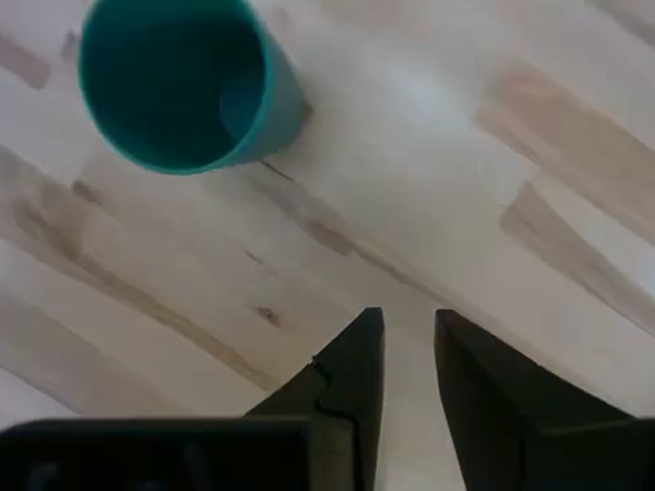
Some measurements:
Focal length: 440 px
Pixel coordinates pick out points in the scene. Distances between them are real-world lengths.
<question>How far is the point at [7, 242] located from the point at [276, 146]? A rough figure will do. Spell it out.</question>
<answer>two hundred sixty-two millimetres</answer>
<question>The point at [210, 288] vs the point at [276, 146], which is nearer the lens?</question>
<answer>the point at [276, 146]</answer>
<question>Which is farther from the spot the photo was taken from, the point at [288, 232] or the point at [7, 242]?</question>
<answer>the point at [7, 242]</answer>
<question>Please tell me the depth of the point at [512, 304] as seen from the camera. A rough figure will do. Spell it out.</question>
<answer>two hundred eighty-one millimetres</answer>
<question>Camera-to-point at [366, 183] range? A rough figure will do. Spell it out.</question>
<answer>three hundred millimetres</answer>
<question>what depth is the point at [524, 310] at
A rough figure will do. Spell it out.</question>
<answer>two hundred seventy-nine millimetres</answer>
